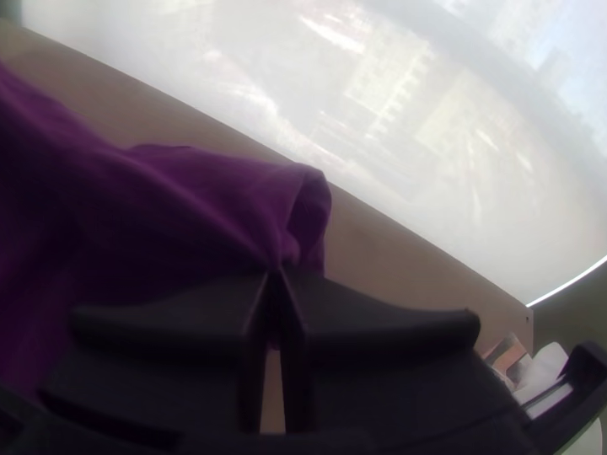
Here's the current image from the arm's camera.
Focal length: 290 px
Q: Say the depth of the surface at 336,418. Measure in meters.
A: Roughly 0.032 m from the viewpoint.
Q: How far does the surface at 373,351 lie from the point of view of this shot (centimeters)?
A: About 4.0 cm.
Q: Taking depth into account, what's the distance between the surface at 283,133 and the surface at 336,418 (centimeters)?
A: Approximately 54.1 cm.
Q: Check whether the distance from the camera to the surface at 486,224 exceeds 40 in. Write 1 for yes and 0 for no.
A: 0
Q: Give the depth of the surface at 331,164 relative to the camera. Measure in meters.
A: Roughly 0.539 m from the viewpoint.
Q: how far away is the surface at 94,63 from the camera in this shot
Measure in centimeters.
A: That's 25.9 cm.
